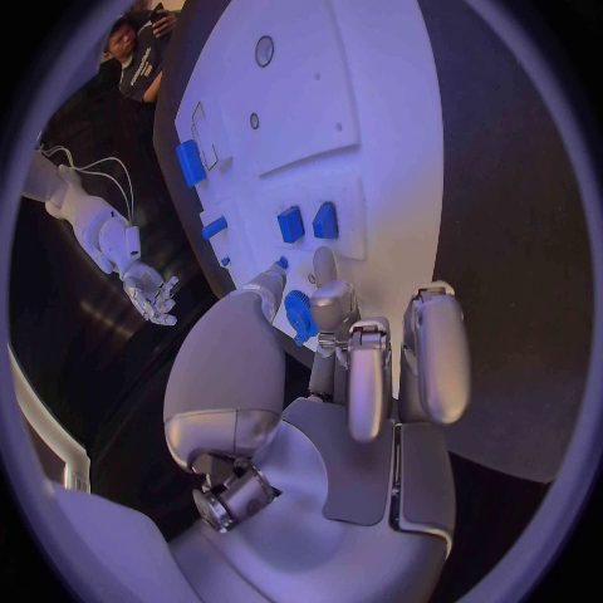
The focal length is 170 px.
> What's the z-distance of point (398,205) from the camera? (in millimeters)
96 mm
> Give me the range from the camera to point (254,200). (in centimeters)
18.6 cm
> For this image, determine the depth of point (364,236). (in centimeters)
12.3 cm
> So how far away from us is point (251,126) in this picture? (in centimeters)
12.3 cm
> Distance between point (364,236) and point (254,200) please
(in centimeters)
13.7 cm
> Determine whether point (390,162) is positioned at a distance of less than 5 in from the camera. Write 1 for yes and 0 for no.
1
